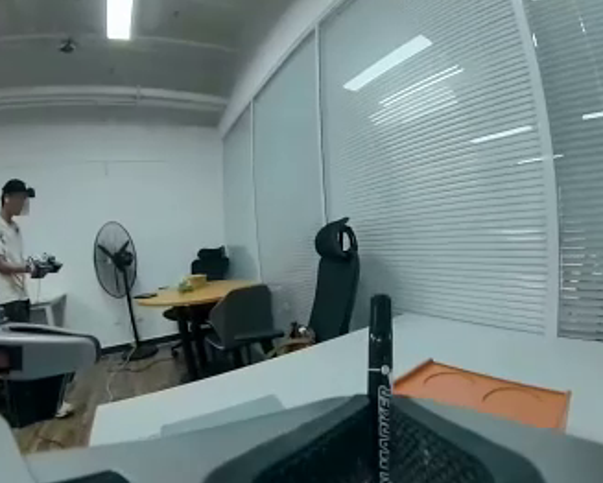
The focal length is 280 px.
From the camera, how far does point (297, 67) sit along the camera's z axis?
5.848 ft

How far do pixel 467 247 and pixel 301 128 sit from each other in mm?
1318

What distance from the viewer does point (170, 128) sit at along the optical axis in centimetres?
341.0

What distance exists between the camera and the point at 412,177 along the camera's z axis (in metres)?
0.994

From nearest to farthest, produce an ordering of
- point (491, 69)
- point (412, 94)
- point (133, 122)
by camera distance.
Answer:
point (491, 69) < point (412, 94) < point (133, 122)

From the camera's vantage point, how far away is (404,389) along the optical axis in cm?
37.5

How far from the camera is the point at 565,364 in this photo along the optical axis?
402 millimetres

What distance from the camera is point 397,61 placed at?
101.6 cm

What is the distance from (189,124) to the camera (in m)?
3.496

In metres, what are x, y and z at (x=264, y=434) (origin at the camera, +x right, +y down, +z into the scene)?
(-0.013, 0.055, 0.073)

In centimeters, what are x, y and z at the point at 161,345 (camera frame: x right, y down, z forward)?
(-172.2, 120.4, 321.3)

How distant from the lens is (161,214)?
3373mm

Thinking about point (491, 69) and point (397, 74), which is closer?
point (491, 69)

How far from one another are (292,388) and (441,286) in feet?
2.094

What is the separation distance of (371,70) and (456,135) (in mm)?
594

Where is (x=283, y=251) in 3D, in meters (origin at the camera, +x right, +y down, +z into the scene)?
(-0.136, 0.074, 2.071)

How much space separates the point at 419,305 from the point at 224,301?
1.231 metres

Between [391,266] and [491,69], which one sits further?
[391,266]

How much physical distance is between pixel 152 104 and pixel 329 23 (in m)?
2.491

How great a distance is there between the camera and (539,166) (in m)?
0.574

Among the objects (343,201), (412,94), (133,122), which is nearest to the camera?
(412,94)

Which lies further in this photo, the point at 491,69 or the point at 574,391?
the point at 491,69

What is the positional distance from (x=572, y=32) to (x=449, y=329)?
98.7 cm
